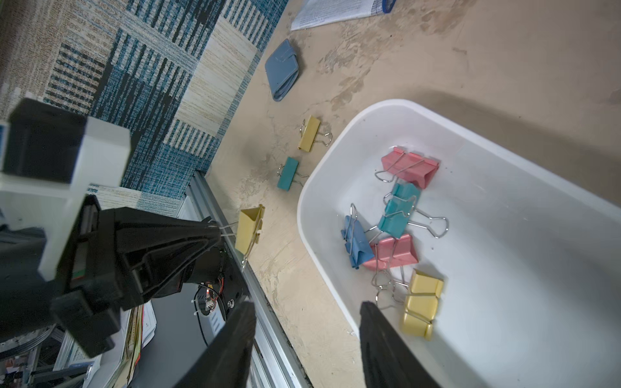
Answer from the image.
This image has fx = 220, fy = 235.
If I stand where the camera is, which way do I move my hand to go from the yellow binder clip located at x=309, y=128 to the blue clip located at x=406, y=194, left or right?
Right
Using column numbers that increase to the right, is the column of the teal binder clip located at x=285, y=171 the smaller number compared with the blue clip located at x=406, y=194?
Yes
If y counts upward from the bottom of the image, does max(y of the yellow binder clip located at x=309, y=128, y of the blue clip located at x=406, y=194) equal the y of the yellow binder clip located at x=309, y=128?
Yes
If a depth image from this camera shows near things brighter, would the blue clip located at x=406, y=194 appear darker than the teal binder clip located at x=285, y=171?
No
